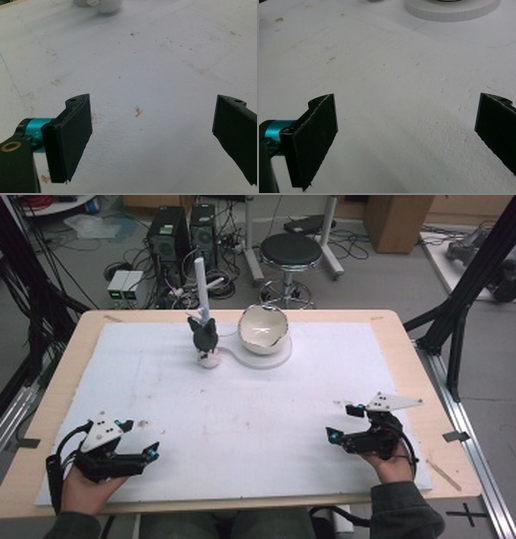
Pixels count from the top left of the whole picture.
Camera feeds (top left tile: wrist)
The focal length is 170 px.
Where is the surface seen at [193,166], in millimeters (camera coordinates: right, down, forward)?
(54, 58, 141)

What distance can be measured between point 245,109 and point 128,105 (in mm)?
120

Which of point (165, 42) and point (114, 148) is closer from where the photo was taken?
point (114, 148)

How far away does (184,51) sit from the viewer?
237mm

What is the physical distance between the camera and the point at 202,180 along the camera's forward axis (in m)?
0.13

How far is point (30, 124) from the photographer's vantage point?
0.08m

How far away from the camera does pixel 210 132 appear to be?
15.9 centimetres

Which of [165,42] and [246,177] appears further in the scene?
[165,42]

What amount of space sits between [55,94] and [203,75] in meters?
0.17

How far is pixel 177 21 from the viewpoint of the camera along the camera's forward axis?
288 millimetres

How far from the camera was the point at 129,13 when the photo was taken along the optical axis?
315 millimetres

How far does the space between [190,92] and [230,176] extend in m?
0.09

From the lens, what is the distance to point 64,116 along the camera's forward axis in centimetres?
7.9

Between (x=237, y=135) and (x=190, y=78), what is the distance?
13.2cm

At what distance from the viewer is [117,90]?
0.20 metres

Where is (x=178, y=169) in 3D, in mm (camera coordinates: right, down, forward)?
(41, 60, 141)

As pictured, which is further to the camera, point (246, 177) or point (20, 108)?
point (20, 108)
